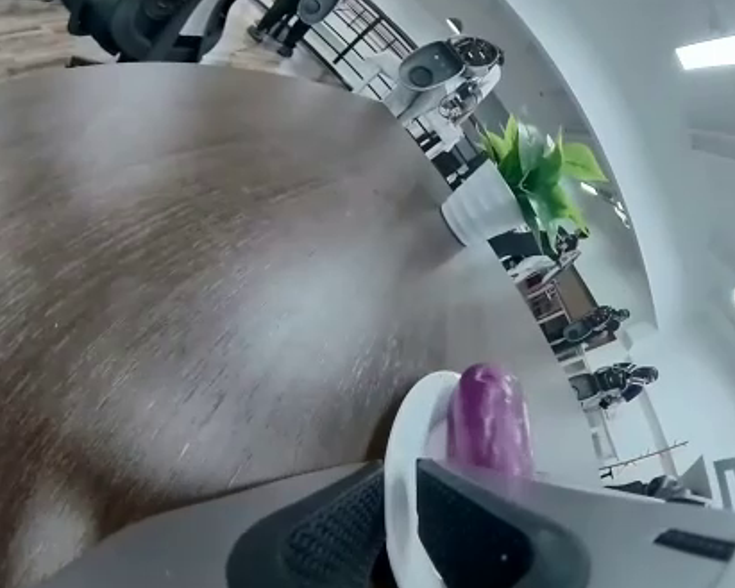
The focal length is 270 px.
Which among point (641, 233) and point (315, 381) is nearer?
point (315, 381)

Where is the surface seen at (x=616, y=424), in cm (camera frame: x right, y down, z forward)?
(369.3, 186.8, 274.0)

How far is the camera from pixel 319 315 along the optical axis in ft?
0.42

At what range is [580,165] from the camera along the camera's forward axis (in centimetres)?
31.9

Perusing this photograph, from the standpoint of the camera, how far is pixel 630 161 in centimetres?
234.3

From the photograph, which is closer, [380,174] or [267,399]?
[267,399]

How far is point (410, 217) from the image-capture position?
0.923 ft

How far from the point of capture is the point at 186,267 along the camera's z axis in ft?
0.30

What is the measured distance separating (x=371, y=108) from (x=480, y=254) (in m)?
0.31

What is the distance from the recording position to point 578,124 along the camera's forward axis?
9.538ft

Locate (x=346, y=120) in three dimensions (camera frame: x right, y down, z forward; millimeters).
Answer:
(-28, -200, 293)

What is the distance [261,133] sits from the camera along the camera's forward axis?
16.6 centimetres

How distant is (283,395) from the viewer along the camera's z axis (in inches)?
3.73

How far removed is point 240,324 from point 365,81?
313.3 cm

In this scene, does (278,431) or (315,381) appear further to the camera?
(315,381)

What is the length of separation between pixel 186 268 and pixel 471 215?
13.81 inches

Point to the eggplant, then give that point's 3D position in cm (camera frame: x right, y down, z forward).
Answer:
(490,417), at (6.4, 6.4, 12.3)

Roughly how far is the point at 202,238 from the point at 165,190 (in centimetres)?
2.8
